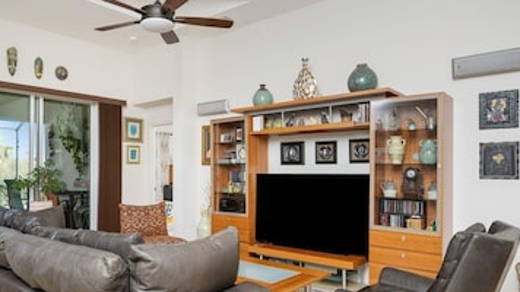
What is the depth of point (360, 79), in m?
4.004
